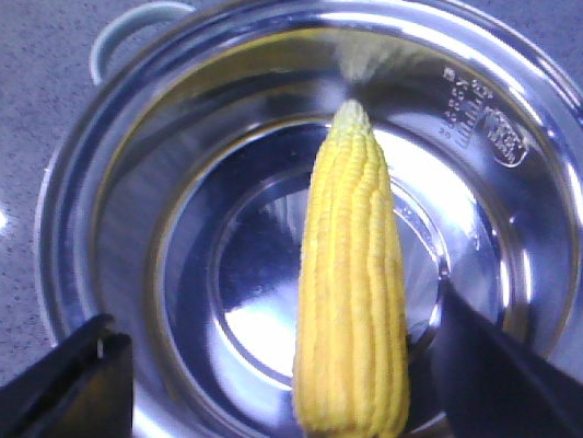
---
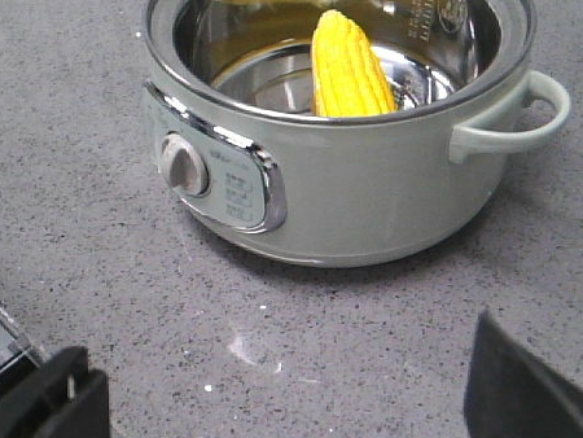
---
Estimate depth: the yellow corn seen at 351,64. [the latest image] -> Roughly 0.427 m.
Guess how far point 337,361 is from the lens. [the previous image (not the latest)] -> The depth is 0.217 m.
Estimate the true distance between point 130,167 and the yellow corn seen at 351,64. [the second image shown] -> I'd say 0.192 m.
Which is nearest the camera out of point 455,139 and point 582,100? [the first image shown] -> Point 582,100 is closest.
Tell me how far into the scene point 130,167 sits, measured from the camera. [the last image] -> About 0.498 m from the camera.
